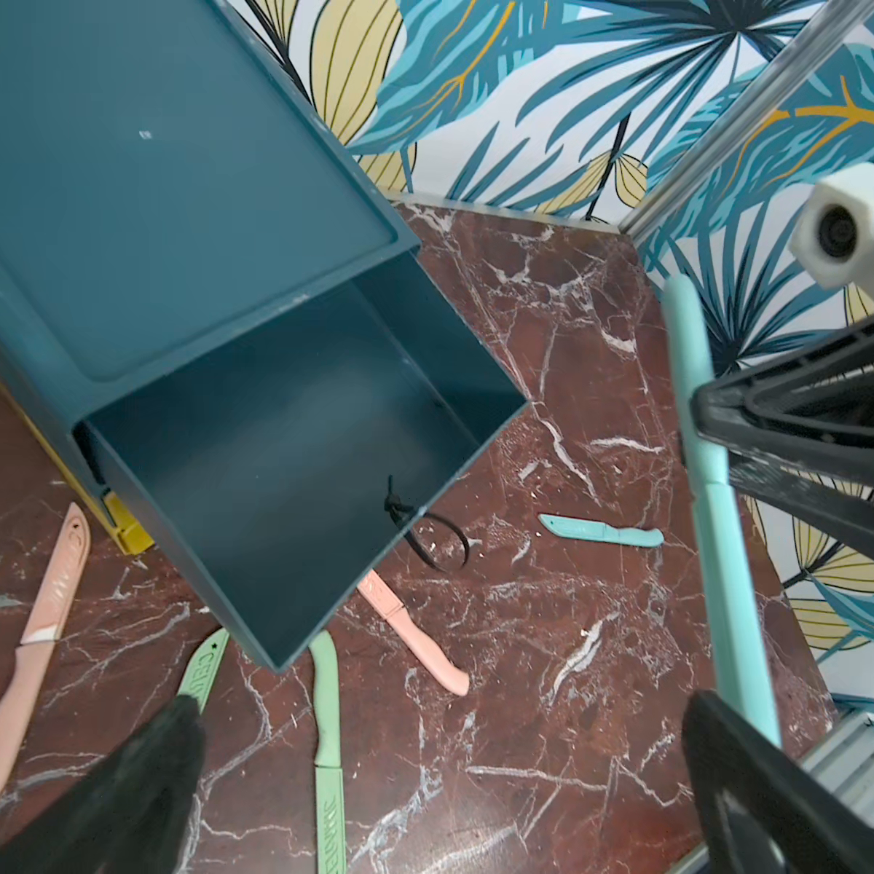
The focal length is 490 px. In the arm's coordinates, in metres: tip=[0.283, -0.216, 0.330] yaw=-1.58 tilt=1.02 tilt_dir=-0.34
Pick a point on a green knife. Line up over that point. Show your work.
Green knife: pixel (328, 805)
Spot straight below the gripper: (233, 701)
Offset right in the image ≈ 0.074 m
Offset up in the image ≈ -0.061 m
Image right, in the arm's axes = (cos(yaw), sin(yaw)) = (cos(-1.58), sin(-1.58)) = (-0.009, -1.000)
Image up, in the arm's axes = (-sin(yaw), cos(yaw)) = (1.000, -0.009)
Move = offset right × image right + offset up × image up = 0.074 × (-0.009, -1.000) + (-0.061) × (1.000, -0.009) = (-0.062, -0.073) m
New position = tip + move = (0.283, -0.216) + (-0.062, -0.073) = (0.221, -0.289) m
Distance to move = √((-0.062)² + (-0.073)²) = 0.096 m
Lined up before the move (within 0.02 m)? 0.096 ≥ 0.02, so no
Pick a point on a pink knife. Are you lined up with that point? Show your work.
Pink knife: pixel (12, 714)
Spot straight below the gripper: (233, 701)
Offset right in the image ≈ -0.123 m
Offset up in the image ≈ -0.007 m
Image right, in the arm's axes = (cos(yaw), sin(yaw)) = (cos(-1.58), sin(-1.58)) = (-0.009, -1.000)
Image up, in the arm's axes = (-sin(yaw), cos(yaw)) = (1.000, -0.009)
Move = offset right × image right + offset up × image up = -0.123 × (-0.009, -1.000) + (-0.007) × (1.000, -0.009) = (-0.006, 0.123) m
New position = tip + move = (0.283, -0.216) + (-0.006, 0.123) = (0.277, -0.093) m
Distance to move = √((-0.006)² + 0.123²) = 0.123 m
Lined up (within 0.02 m)? 0.123 ≥ 0.02, so no
